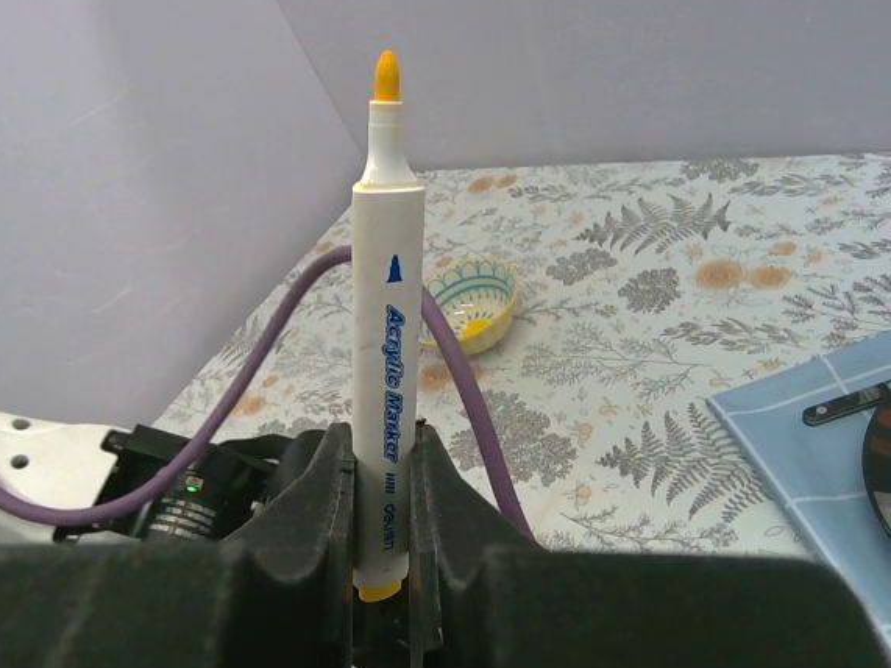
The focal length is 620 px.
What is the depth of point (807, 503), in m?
0.382
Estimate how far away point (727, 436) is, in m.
0.453
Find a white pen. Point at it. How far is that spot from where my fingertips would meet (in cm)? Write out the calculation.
Where the fingertips would meet: at (386, 440), depth ≈ 14.9 cm
White pen: at (389, 197), depth ≈ 9.9 cm
Forward = object depth − fingertip depth = 9.9 − 14.9 = -5.0 cm
Right of the fingertips ≈ 0.1 cm
Down from the fingertips ≈ -4.6 cm
Straight-line distance = √(forward² + right² + down²) = √((-5.0)² + 0.1² + (-4.6)²) = 6.8 cm
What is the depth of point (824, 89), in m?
0.569
